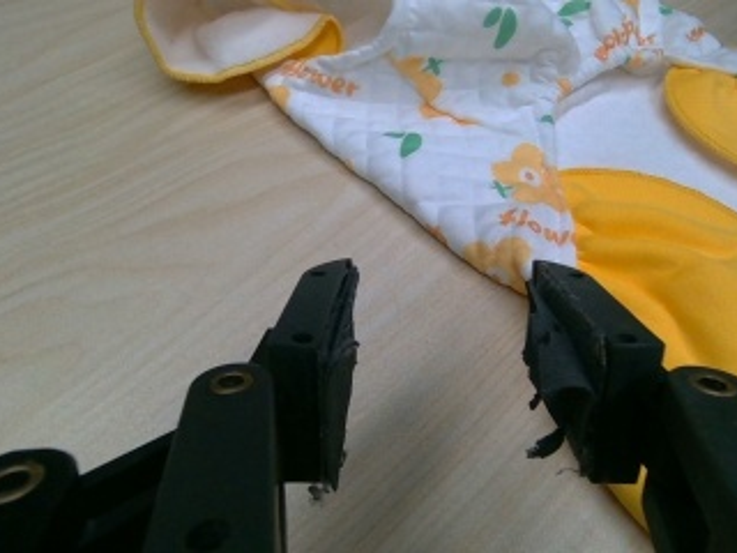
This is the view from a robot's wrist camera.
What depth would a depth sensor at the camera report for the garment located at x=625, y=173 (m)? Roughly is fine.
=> I'd say 0.17 meters.
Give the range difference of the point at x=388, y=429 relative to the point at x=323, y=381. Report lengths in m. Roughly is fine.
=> The point at x=388, y=429 is farther by 0.05 meters.
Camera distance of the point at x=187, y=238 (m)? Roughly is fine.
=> About 0.16 meters from the camera.
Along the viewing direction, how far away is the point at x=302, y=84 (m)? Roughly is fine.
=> 0.19 meters.
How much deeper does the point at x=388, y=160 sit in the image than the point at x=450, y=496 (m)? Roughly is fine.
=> Roughly 0.05 meters.
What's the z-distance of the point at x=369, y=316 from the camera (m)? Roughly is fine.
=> Roughly 0.14 meters from the viewpoint.
